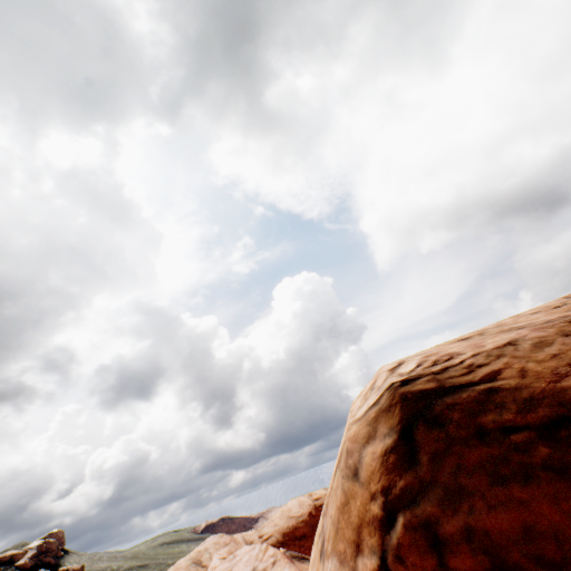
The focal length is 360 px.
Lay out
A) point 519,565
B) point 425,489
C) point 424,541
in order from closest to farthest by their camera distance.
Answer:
point 519,565 → point 424,541 → point 425,489

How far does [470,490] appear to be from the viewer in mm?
3136

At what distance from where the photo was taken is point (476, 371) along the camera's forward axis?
4.16m

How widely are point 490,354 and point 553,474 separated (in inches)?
74.4

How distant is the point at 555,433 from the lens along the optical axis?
313 cm

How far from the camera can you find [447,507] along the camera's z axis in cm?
314

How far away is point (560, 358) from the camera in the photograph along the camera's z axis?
409 cm

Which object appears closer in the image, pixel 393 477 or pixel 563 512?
pixel 563 512

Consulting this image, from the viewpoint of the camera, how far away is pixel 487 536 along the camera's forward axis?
288 centimetres

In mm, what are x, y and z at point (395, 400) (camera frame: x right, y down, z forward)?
(1260, 1341, 4007)

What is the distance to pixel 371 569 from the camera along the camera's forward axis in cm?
348

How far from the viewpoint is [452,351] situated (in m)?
5.33

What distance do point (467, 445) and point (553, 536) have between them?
0.86 metres

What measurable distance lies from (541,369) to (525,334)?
1.38m

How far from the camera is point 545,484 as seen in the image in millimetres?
2889

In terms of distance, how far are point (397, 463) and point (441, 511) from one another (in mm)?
560

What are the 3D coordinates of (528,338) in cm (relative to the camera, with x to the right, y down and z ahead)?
(342, 77, 490)

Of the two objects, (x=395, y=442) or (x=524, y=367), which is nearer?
(x=395, y=442)

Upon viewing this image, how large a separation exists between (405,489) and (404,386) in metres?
1.12

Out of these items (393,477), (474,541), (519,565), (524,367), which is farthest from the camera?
(524,367)

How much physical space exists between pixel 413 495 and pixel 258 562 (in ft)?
60.9

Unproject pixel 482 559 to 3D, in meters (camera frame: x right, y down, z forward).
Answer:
(1.63, 2.27, 2.83)

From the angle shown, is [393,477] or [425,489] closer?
[425,489]
